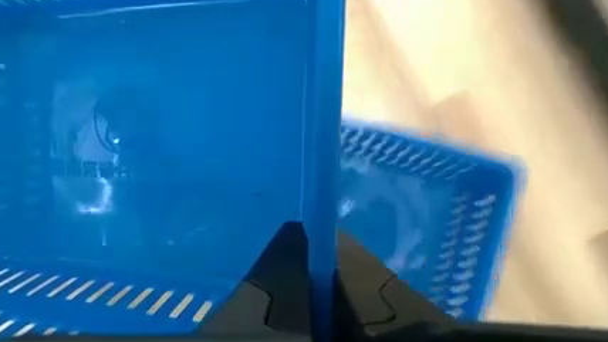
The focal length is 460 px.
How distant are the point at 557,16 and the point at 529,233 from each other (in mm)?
140

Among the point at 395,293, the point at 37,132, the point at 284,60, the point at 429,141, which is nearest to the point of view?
the point at 395,293

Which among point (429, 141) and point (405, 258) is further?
point (405, 258)

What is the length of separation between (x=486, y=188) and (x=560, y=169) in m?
0.077

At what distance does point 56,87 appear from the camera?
18.0 centimetres

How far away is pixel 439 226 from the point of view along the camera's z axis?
0.304 metres

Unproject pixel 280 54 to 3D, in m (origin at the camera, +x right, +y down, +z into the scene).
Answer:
(-0.009, -0.041, 0.161)

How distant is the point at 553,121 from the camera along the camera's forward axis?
0.309 meters

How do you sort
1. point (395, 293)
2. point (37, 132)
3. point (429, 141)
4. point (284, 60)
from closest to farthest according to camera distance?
1. point (395, 293)
2. point (284, 60)
3. point (37, 132)
4. point (429, 141)

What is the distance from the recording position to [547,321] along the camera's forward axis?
1.002 feet

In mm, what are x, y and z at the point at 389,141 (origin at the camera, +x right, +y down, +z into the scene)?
(46, -17, 260)

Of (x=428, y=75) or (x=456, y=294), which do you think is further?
(x=428, y=75)

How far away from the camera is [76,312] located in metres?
0.146

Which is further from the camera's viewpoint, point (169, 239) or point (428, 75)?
point (428, 75)

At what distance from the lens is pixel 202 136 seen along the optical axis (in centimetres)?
16.8

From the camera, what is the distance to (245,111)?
0.164 metres

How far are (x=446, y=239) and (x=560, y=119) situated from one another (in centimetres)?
10.6

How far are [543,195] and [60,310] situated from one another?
28.3 centimetres

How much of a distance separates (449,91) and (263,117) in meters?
0.188

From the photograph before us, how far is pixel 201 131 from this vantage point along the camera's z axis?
0.168m

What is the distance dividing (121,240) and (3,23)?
10.9 centimetres

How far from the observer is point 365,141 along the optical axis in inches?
10.72

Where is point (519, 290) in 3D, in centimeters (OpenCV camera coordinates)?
(13.4, 7.5, 30.5)
